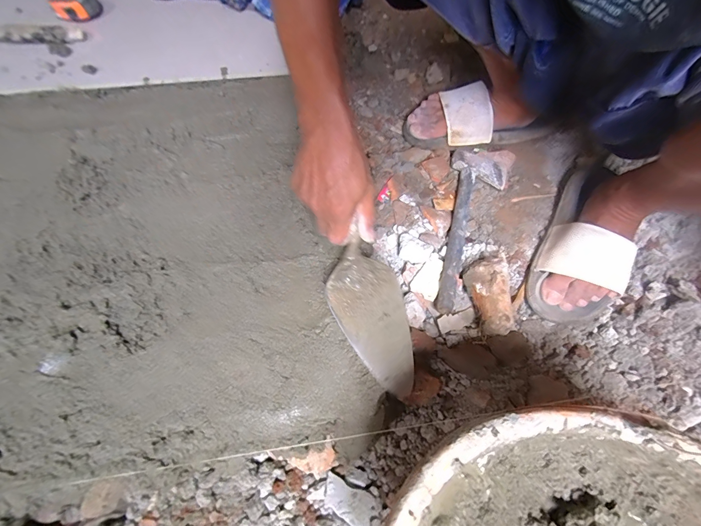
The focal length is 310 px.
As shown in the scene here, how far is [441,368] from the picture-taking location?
40.1 cm

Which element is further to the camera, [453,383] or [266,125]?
[266,125]

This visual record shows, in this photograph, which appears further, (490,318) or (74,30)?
(74,30)

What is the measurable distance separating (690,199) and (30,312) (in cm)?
74.0

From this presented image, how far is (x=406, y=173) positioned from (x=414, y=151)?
1.79 inches

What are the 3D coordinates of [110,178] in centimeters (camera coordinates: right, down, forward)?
(-36.0, -12.7, 46.1)

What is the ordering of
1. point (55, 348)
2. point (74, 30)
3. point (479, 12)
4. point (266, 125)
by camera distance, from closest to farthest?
point (479, 12) < point (55, 348) < point (266, 125) < point (74, 30)

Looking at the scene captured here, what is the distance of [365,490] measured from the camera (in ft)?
1.114

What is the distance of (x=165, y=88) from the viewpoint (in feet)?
1.806

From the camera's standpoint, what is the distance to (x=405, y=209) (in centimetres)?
48.9

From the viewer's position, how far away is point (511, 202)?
500 millimetres

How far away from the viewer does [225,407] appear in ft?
1.104

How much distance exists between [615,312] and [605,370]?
0.086 metres

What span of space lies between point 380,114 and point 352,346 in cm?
42.5

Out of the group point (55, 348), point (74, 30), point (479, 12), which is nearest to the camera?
point (479, 12)

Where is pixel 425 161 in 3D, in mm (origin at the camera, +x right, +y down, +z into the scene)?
(127, -172, 518)

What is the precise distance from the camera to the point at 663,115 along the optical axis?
0.278 meters

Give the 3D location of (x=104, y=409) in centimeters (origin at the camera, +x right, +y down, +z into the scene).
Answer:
(-26.7, 15.9, 33.4)

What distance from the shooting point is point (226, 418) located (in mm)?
333

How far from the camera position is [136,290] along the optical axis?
0.386 m

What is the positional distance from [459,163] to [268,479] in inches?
19.78

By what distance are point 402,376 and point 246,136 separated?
0.431m
